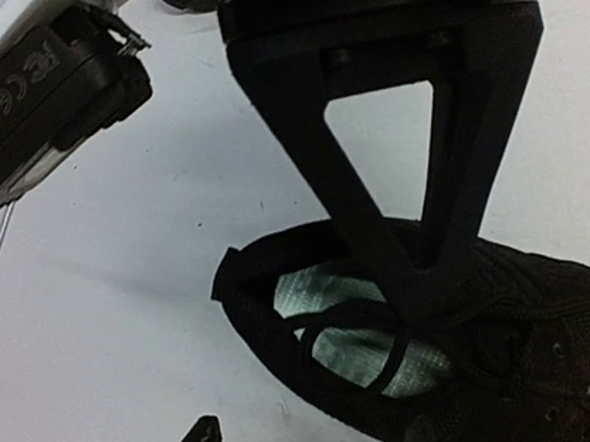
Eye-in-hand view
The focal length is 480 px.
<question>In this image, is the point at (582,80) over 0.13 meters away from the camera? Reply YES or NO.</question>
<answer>YES</answer>
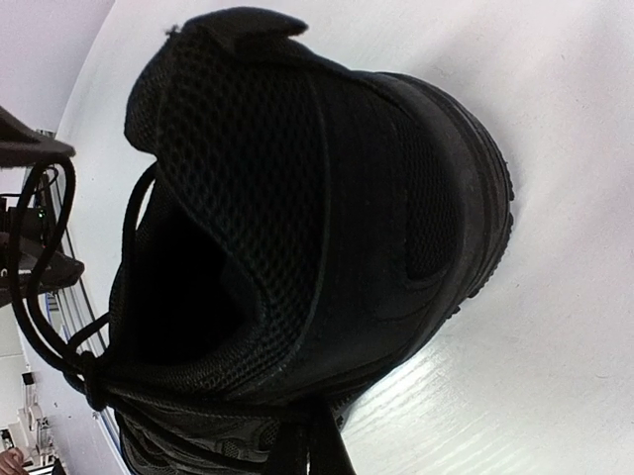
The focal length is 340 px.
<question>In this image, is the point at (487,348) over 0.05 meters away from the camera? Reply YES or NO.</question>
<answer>YES</answer>
